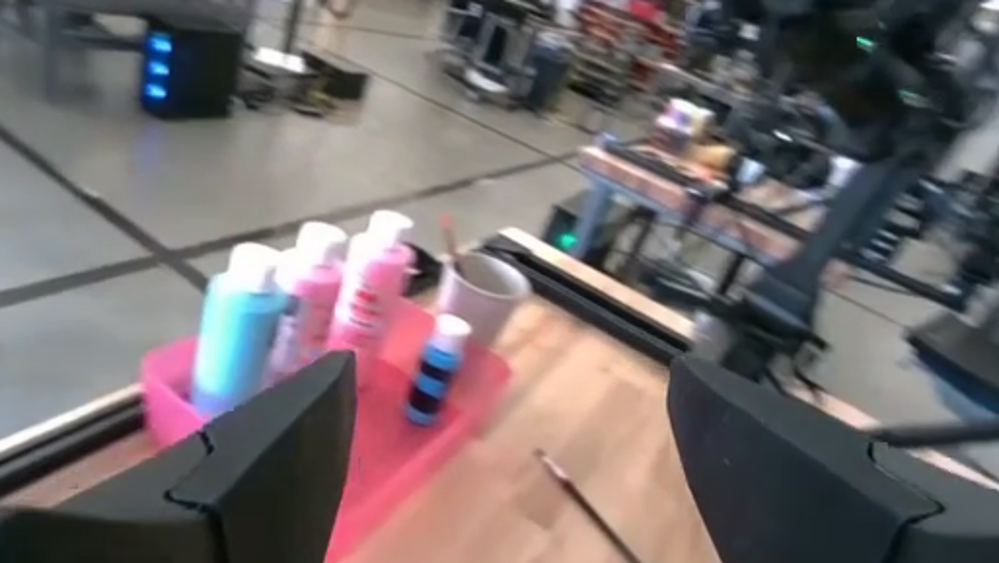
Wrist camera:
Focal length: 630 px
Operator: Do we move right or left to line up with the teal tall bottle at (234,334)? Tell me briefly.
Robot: Left, as far as I can tell.
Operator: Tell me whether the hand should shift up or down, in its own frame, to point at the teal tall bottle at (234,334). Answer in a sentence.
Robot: It's down.
